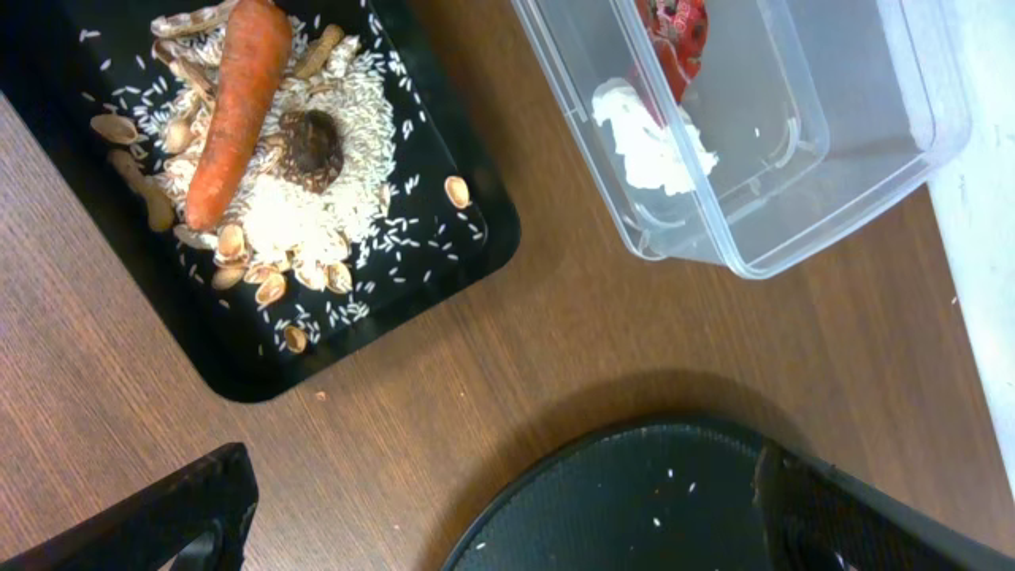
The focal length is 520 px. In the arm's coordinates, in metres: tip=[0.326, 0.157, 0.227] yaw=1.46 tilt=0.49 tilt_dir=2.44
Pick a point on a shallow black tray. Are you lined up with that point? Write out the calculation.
Shallow black tray: at (224, 335)
Where the gripper would land: (403, 322)
Gap right in the picture ~ -0.099 m
Gap up in the picture ~ -0.007 m
Picture right, in the arm's axes = (cos(yaw), sin(yaw)) = (cos(1.46), sin(1.46)) = (0.111, 0.994)
Picture up, in the arm's axes = (-sin(yaw), cos(yaw)) = (-0.994, 0.111)
Move = gap right * picture right + gap up * picture up = -0.099 * (0.111, 0.994) + (-0.007) * (-0.994, 0.111) = (-0.004, -0.099) m
New position = tip + move = (0.326, 0.157) + (-0.004, -0.099) = (0.322, 0.058) m
Distance to move = sqrt((-0.004)**2 + (-0.099)**2) = 0.099 m
Lined up (within 0.02 m)? 0.099 >= 0.02, so no
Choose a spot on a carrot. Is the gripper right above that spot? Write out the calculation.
Carrot: at (259, 30)
Where the gripper would land: (403, 322)
Gap right in the picture ~ -0.073 m
Gap up in the picture ~ 0.152 m
Picture right, in the arm's axes = (cos(yaw), sin(yaw)) = (cos(1.46), sin(1.46)) = (0.111, 0.994)
Picture up, in the arm's axes = (-sin(yaw), cos(yaw)) = (-0.994, 0.111)
Move = gap right * picture right + gap up * picture up = -0.073 * (0.111, 0.994) + 0.152 * (-0.994, 0.111) = (-0.159, -0.056) m
New position = tip + move = (0.326, 0.157) + (-0.159, -0.056) = (0.167, 0.101) m
Distance to move = sqrt((-0.159)**2 + (-0.056)**2) = 0.169 m
Lined up (within 0.02 m)? 0.169 >= 0.02, so no
